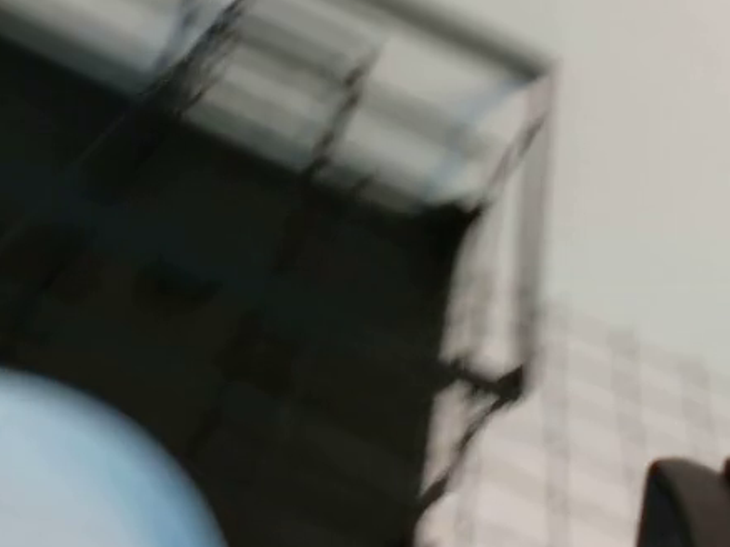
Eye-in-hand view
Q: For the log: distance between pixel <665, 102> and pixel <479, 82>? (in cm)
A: distance from pixel <665, 102> to pixel <479, 82> is roughly 10.2 centimetres
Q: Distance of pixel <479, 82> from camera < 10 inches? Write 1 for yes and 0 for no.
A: 0
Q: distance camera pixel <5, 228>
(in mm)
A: Pixel <5, 228> has a depth from the camera of 485 millimetres.
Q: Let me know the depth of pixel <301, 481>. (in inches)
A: Looking through the camera, pixel <301, 481> is about 16.9 inches away.
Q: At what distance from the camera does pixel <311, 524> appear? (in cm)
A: Pixel <311, 524> lies at roughly 40.8 centimetres from the camera.
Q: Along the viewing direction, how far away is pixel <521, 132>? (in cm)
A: The range from the camera to pixel <521, 132> is 59.8 centimetres.
